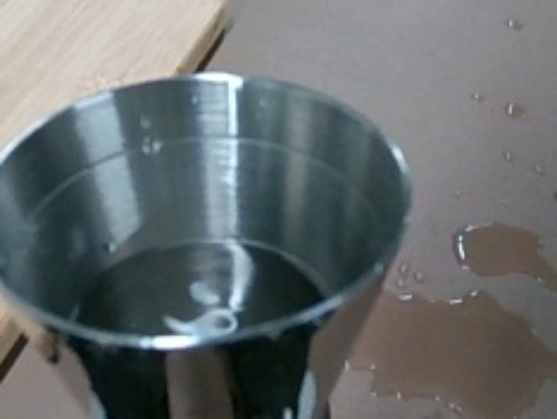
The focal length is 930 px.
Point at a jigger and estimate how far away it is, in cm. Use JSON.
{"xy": [189, 239], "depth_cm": 13.0}
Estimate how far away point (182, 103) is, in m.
0.127
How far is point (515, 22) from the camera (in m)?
0.508
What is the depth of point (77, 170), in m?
0.122
